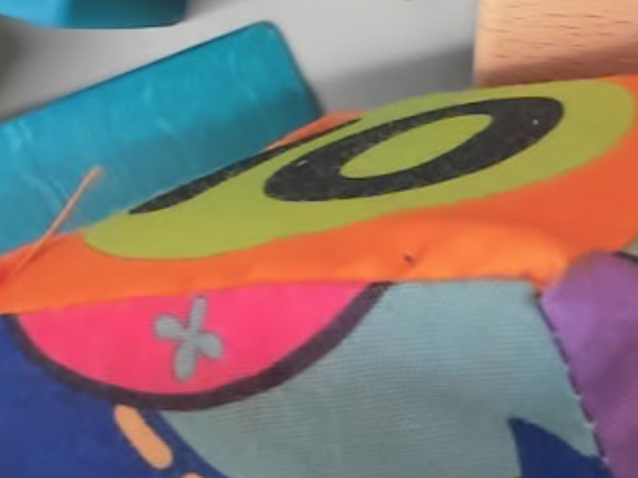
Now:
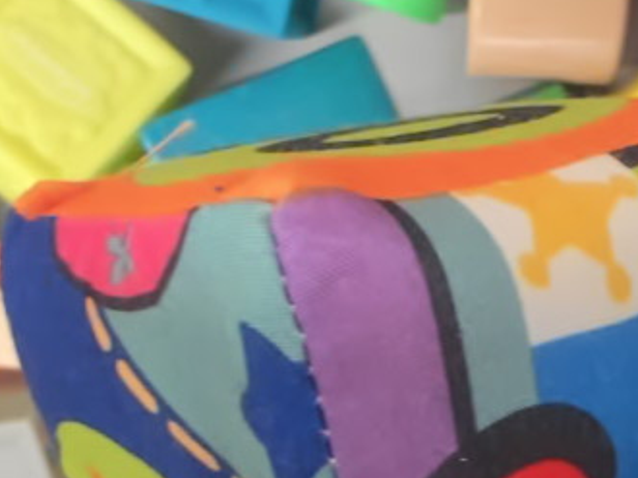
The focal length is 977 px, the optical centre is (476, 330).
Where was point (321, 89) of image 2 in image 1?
[193, 127]
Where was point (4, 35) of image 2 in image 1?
out of view
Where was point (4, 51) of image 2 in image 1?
out of view
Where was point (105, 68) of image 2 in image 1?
out of view
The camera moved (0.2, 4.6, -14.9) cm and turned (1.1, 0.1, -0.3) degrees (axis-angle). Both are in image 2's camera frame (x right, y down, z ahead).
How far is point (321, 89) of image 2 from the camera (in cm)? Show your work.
In image 1: (193, 127)
Lens distortion: small
Without the rotation = (193, 127) rotated by (-1.1, -0.1, 0.3) degrees = (193, 145)
Parallax in x = 193 - 321 = -128 px
Pixels from centre = 193 - 476 = -283 px
Depth = (focal length · move right - pixels from centre · move ahead) / parallax = (977 · 0.2 - (-283) · (-14.9)) / (-128) = (195.4 - 4216.7) / (-128) = -4021.3 / (-128) = 31.4 cm
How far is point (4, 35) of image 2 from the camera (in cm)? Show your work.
In image 1: out of view, so can't triangulate
Estimated depth ≈ 26.9 cm
